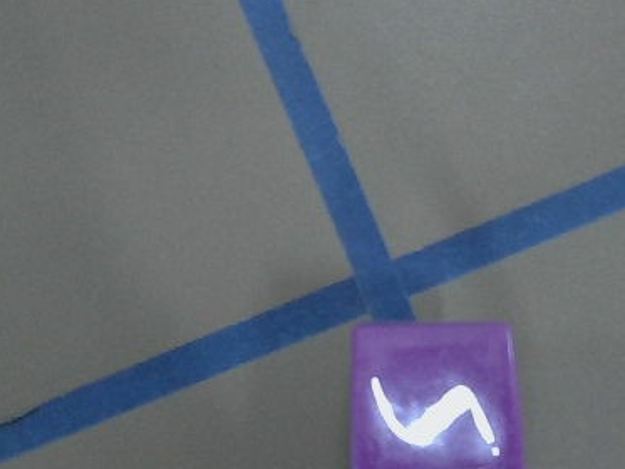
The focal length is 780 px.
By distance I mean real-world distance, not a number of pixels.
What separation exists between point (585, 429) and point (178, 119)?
125 mm

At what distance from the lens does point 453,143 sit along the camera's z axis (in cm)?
19.0

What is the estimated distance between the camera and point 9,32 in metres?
0.207

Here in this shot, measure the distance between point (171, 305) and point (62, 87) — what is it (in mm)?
62

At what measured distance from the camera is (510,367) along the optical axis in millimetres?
147

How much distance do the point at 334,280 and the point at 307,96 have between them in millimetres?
46

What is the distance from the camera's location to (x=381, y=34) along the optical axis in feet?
0.640

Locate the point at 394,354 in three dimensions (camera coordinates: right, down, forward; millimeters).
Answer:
(16, 24, 152)

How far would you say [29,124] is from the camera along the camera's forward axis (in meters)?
0.204

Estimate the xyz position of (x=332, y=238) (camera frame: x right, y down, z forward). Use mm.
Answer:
(5, 1, 192)

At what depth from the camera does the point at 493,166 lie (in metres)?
0.189

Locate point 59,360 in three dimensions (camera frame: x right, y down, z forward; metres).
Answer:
(-0.062, 0.031, 0.198)

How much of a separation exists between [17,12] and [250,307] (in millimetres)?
96

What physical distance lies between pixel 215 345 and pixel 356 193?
51mm

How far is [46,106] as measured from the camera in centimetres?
20.4

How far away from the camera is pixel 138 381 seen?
0.639ft

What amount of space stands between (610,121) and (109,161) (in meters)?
0.124

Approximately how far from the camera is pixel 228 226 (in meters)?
0.195
